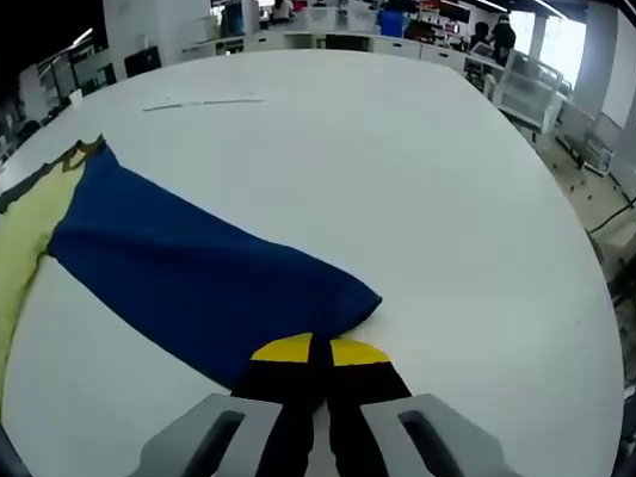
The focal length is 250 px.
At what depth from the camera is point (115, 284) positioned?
0.14 meters

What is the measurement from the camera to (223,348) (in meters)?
0.12

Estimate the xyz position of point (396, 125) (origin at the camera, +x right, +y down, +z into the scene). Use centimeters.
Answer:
(9.7, -13.8, 27.9)

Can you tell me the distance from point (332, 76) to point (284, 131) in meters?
0.28

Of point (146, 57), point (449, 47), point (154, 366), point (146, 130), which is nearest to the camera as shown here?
point (154, 366)

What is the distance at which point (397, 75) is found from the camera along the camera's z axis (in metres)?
0.47

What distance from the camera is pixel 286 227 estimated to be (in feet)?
0.56

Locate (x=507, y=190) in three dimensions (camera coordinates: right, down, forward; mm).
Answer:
(193, -47, 201)

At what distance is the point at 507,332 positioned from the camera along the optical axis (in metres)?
0.11

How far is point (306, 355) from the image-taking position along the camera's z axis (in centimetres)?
9.0

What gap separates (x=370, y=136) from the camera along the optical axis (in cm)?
25.7

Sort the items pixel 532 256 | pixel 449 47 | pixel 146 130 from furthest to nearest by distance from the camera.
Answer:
1. pixel 449 47
2. pixel 146 130
3. pixel 532 256

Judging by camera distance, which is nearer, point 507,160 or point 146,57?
point 507,160

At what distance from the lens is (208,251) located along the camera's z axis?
0.15 meters

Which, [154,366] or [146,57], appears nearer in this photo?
[154,366]

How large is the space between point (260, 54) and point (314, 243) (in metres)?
0.85

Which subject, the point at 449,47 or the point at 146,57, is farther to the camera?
the point at 146,57

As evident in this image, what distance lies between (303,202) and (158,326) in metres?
0.13

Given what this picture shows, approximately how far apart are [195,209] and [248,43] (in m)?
2.39

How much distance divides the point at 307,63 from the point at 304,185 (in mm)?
523

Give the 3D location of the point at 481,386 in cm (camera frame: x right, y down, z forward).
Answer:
(8.6, 8.1, 9.6)

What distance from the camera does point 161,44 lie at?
1.72 m

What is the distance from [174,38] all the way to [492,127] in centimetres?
316.2
